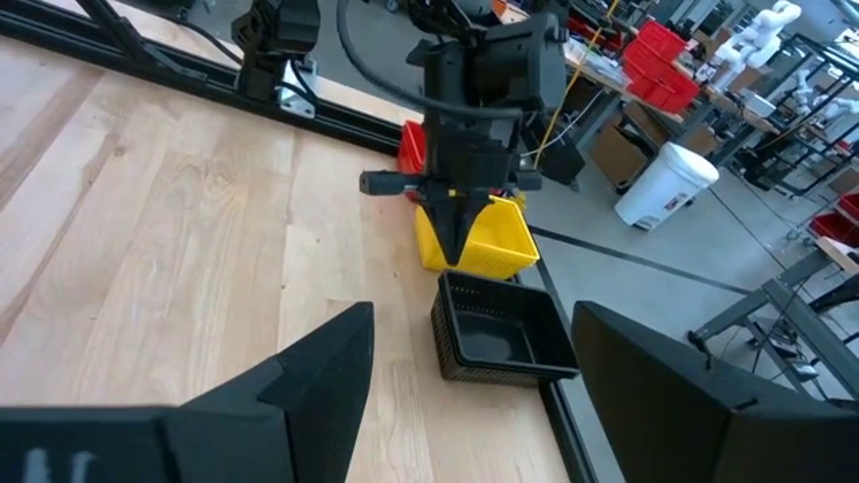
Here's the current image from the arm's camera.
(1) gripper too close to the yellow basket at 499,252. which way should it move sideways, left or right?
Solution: left
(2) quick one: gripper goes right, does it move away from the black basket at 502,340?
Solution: no
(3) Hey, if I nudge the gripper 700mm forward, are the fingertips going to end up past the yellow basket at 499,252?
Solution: yes
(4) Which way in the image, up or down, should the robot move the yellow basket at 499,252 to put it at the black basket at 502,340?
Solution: down
